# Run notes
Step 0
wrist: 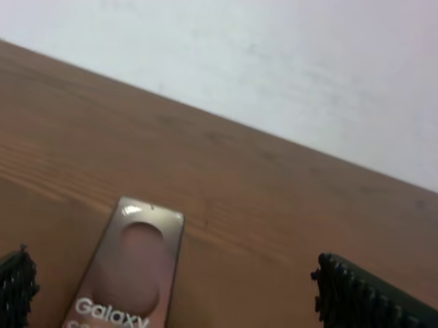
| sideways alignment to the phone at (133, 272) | 4.4 cm left |
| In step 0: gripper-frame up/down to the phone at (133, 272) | 12.9 cm down |
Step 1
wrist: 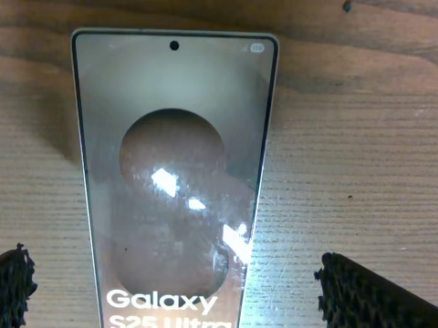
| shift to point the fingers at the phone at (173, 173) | 0.3 cm left and 1.2 cm up |
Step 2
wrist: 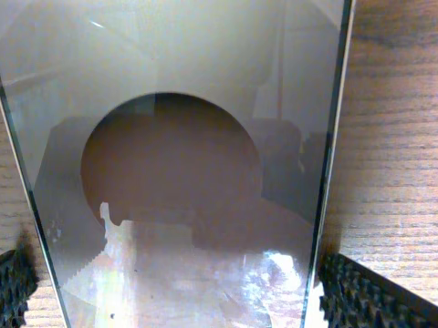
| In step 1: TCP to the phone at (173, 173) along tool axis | 4.3 cm |
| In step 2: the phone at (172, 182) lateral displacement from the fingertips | 0.2 cm left |
